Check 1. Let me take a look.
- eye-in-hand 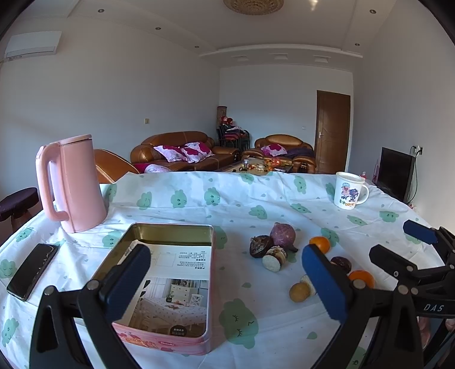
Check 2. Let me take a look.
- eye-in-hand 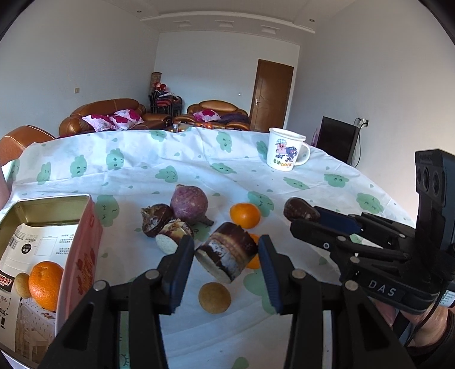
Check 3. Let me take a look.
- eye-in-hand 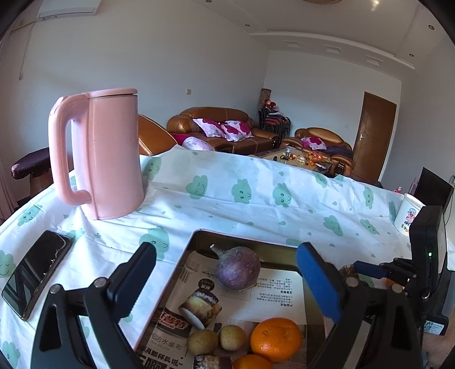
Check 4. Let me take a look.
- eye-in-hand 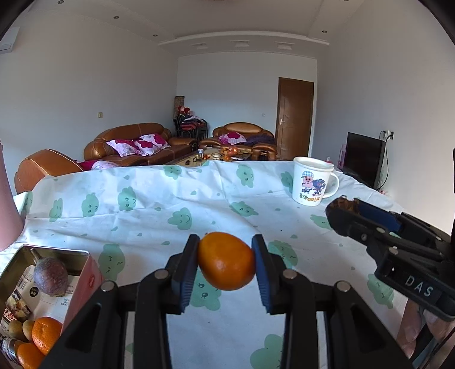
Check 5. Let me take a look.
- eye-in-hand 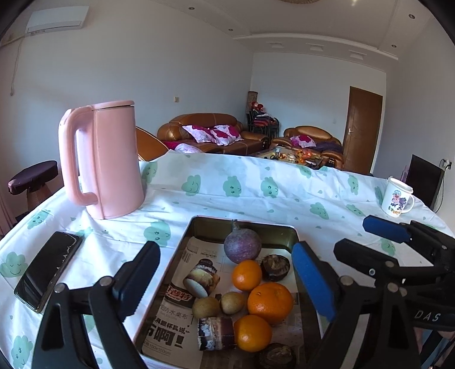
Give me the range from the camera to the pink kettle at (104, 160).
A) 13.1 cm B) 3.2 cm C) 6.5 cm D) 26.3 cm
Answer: D) 26.3 cm
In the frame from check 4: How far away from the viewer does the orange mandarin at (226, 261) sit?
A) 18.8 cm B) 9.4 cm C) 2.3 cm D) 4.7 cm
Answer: B) 9.4 cm
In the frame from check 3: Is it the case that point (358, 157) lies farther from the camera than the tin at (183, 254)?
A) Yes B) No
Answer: A) Yes
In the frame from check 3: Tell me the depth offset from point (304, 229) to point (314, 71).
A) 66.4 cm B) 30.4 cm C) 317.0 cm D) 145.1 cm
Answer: C) 317.0 cm
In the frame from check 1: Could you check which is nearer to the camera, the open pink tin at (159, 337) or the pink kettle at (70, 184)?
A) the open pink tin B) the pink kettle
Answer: A) the open pink tin
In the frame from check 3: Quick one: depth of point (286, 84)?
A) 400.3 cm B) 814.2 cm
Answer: A) 400.3 cm
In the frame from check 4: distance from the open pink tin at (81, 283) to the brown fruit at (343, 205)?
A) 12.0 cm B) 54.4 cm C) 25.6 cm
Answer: C) 25.6 cm
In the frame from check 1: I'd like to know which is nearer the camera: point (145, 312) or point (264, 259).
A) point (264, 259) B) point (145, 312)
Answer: B) point (145, 312)
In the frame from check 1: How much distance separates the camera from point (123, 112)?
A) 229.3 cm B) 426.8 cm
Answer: A) 229.3 cm
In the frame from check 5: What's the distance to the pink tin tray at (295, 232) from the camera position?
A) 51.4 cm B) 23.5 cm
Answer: B) 23.5 cm
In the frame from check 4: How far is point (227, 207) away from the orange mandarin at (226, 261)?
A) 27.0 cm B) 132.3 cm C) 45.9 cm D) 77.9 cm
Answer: A) 27.0 cm
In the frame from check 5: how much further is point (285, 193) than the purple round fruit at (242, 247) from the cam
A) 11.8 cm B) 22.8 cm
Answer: B) 22.8 cm
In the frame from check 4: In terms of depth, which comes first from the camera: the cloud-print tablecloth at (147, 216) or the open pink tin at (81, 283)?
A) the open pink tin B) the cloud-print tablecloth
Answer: A) the open pink tin
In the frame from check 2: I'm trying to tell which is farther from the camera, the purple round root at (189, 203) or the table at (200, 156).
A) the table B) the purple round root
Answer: A) the table
